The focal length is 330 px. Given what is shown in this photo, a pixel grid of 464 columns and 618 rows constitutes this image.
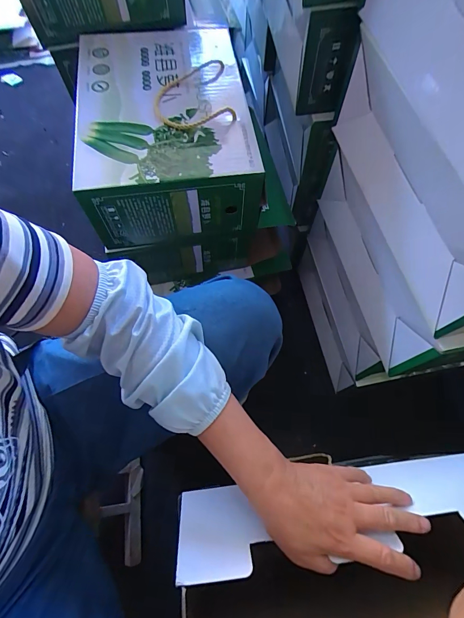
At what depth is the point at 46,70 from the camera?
1.10 meters

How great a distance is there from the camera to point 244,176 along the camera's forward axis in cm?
45.6

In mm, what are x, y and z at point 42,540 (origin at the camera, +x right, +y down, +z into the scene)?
(-219, 267, 379)

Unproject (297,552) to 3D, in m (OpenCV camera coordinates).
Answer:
(0.059, 0.218, 0.294)

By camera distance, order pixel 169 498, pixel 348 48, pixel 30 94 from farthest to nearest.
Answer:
pixel 30 94 → pixel 169 498 → pixel 348 48

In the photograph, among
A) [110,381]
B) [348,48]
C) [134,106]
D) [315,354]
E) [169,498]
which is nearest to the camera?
[110,381]

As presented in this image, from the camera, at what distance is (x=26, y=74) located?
3.672 ft

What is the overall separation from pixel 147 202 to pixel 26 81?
1074 mm

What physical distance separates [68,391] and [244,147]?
0.40m

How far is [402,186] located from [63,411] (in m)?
0.49

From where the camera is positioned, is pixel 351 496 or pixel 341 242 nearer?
pixel 351 496

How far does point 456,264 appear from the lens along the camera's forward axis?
1.095 feet

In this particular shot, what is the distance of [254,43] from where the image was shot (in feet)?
3.02

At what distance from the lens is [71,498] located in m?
0.42

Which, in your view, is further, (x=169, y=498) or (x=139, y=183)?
(x=169, y=498)

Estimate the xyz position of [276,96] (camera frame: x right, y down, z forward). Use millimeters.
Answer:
(100, -479, 741)

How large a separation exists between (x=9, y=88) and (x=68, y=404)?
1.24 m

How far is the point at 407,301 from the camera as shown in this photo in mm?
432

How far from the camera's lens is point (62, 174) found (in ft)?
3.37

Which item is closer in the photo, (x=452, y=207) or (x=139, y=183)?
(x=452, y=207)

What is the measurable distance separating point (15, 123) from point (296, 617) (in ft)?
4.45

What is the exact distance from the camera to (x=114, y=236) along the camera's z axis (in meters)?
0.53

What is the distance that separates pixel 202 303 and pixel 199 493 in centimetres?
22.0
